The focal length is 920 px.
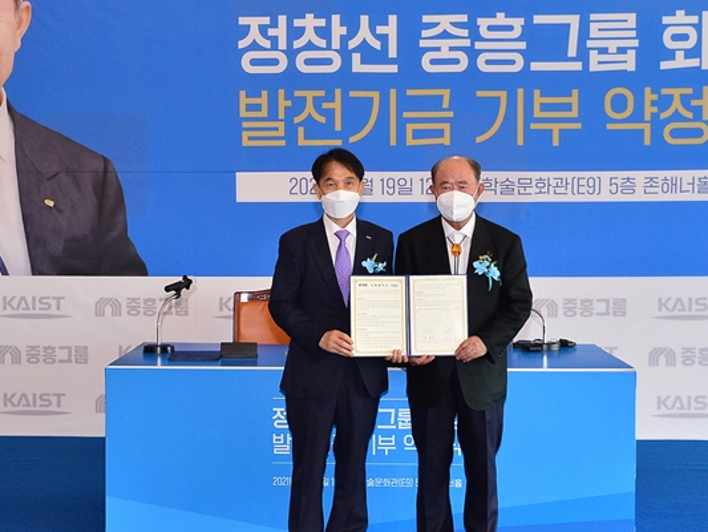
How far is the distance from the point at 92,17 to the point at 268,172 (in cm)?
143

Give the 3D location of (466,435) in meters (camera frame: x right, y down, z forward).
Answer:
(0.39, 0.59, 3.25)

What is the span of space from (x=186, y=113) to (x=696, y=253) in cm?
315

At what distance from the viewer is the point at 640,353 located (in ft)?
18.4

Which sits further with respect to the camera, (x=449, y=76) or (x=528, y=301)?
(x=449, y=76)

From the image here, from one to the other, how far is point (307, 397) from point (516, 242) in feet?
2.95

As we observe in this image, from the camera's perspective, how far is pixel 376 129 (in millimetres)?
5527

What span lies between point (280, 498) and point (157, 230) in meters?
2.44

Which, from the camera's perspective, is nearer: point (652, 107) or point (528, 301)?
point (528, 301)

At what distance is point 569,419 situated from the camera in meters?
3.63

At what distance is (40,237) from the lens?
5.54m

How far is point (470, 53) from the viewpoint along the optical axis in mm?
5520

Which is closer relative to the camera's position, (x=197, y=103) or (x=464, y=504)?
(x=464, y=504)

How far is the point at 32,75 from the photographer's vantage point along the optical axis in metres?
5.52

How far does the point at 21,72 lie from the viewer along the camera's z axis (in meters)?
5.52

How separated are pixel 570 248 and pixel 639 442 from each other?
1.21m

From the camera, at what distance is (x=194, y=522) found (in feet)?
11.8

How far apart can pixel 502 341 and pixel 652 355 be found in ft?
9.06

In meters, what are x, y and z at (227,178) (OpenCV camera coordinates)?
(-0.77, -0.53, 5.56)

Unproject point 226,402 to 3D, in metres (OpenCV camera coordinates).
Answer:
(-0.51, 0.54, 3.63)

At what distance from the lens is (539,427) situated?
3634 mm
